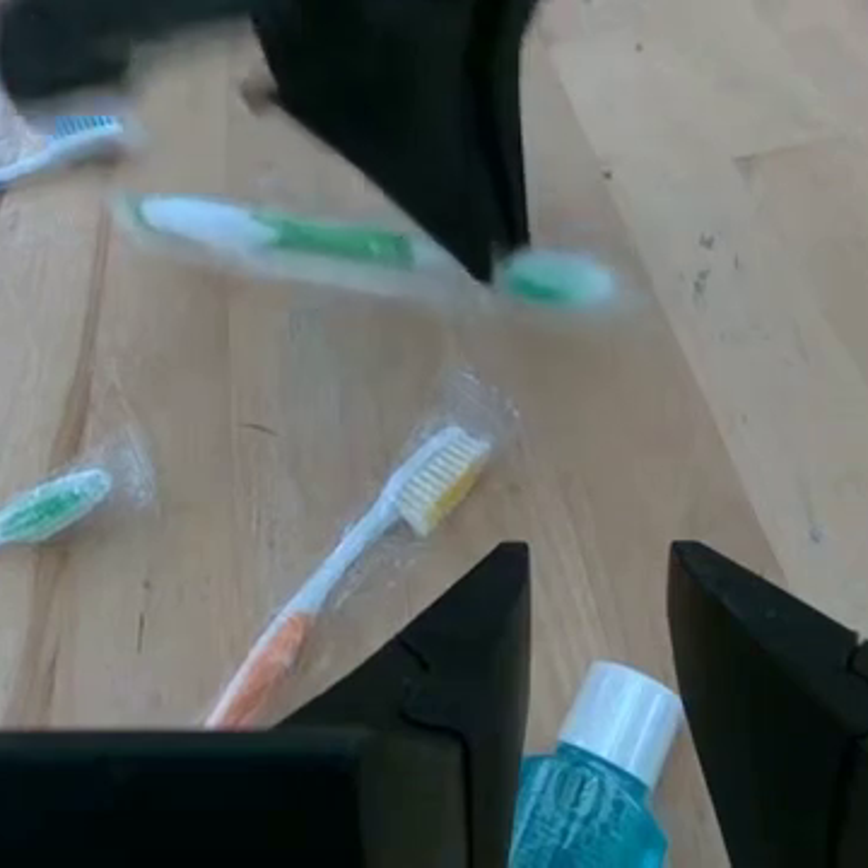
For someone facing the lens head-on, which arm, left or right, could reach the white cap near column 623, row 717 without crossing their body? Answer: Left
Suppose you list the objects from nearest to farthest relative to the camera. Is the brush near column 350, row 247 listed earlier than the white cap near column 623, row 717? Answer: No
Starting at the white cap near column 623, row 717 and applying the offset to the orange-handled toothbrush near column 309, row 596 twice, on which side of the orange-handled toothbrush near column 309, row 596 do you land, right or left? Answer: Left
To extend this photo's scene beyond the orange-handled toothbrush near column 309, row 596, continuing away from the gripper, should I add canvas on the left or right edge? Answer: Left
